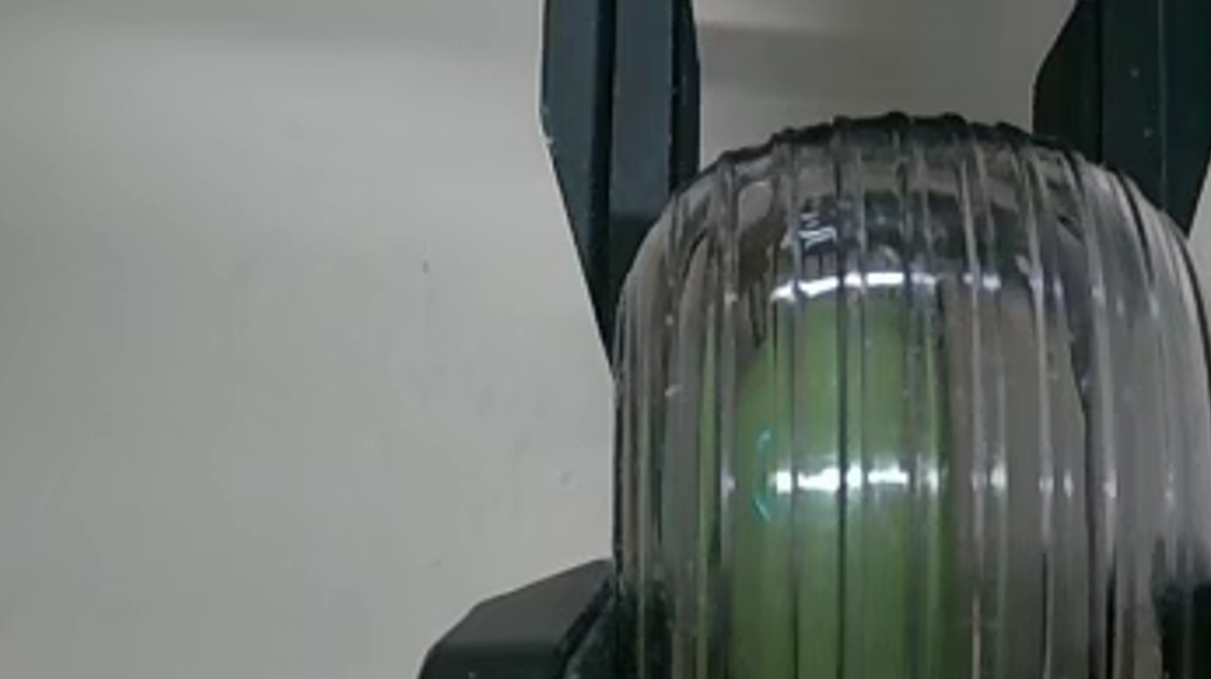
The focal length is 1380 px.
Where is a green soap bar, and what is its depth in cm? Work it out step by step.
Location: (834, 565)
Edge pixels: (729, 584), (950, 584)
Size in the image = 950 - 729 = 221 px
True size ≈ 1.3 cm
Depth = focal length * true size / size in the image = 1380 * 1.3 / 221 = 8.1 cm
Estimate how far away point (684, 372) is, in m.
0.09
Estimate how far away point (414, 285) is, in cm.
19.5
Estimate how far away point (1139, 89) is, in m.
0.14
